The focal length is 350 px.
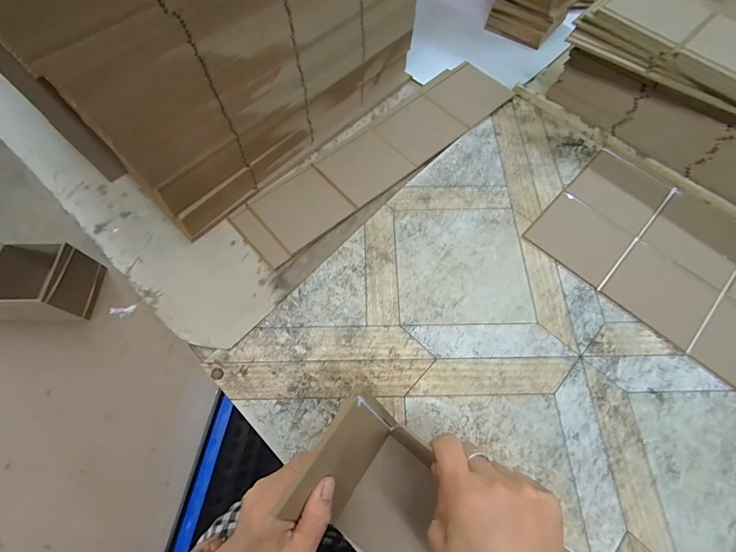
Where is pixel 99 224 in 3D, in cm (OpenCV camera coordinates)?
(-37.1, -7.1, 48.2)

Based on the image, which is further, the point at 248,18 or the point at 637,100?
the point at 637,100

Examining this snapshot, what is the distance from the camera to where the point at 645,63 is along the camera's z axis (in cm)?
43.8

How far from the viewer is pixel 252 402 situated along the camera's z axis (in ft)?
1.214

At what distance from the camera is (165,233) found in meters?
0.475

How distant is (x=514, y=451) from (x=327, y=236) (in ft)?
1.057

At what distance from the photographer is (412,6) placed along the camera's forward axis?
490 mm

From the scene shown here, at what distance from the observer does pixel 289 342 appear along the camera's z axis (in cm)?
39.9

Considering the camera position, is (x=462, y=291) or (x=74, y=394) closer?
(x=462, y=291)

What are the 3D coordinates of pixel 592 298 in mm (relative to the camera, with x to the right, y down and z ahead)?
(268, 27, 418)

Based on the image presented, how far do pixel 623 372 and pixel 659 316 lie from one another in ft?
0.291

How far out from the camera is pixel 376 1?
44.1 cm

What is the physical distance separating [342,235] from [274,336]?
0.155 meters

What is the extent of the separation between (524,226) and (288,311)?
1.054 ft

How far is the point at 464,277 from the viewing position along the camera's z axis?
43.1cm

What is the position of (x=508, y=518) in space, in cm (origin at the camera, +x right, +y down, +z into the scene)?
(8.4, 14.6, 21.0)

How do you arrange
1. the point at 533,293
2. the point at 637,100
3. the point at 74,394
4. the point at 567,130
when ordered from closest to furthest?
the point at 533,293 → the point at 637,100 → the point at 567,130 → the point at 74,394

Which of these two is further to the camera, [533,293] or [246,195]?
[246,195]

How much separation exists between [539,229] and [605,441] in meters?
0.251

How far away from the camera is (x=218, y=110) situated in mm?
379

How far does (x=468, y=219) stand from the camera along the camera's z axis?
0.466 m

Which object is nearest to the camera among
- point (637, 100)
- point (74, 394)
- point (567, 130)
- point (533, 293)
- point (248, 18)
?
point (248, 18)

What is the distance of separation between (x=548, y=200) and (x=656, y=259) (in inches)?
5.80
